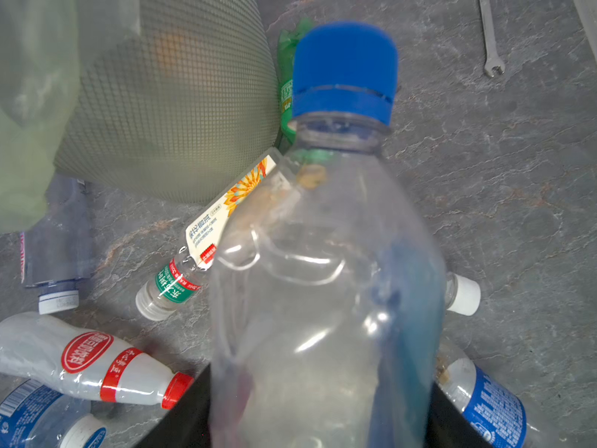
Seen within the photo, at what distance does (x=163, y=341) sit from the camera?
305mm

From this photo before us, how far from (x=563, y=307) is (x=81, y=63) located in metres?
0.390

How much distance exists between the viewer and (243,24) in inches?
7.34

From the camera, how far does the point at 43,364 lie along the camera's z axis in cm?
26.4

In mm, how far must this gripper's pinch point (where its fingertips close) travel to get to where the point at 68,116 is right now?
128

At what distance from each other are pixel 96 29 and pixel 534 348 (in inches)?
14.93

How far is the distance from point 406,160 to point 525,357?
21.7cm

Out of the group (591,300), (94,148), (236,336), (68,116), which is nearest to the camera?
(236,336)

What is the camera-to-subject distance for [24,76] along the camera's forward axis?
3.27 inches

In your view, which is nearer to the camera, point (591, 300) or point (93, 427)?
point (591, 300)

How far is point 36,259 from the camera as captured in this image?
11.36 inches

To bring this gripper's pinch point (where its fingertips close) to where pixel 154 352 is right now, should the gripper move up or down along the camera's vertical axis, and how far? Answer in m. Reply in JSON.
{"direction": "down", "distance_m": 0.091}

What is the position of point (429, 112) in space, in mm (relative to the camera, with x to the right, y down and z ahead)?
(153, -122, 282)

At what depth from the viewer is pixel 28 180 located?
9.8 cm

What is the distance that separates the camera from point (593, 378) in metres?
0.223

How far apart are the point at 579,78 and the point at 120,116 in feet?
1.434

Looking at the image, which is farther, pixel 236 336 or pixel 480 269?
pixel 480 269

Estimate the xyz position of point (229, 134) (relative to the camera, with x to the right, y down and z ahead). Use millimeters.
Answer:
(-60, -74, 223)

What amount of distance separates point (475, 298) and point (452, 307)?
2.0 centimetres

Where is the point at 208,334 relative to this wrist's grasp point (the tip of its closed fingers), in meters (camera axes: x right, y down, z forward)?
(-0.106, 0.069, 0.200)

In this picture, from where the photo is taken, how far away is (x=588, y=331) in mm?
228

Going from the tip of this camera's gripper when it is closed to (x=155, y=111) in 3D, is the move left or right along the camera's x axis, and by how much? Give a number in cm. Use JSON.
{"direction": "left", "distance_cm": 9.0}

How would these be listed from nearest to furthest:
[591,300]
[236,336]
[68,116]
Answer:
1. [236,336]
2. [68,116]
3. [591,300]

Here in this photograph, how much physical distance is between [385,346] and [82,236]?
1.282 feet

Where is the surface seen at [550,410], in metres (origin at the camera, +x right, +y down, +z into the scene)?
(0.235, 0.163, 0.226)

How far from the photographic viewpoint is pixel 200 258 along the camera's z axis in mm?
242

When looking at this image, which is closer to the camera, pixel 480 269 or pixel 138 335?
pixel 480 269
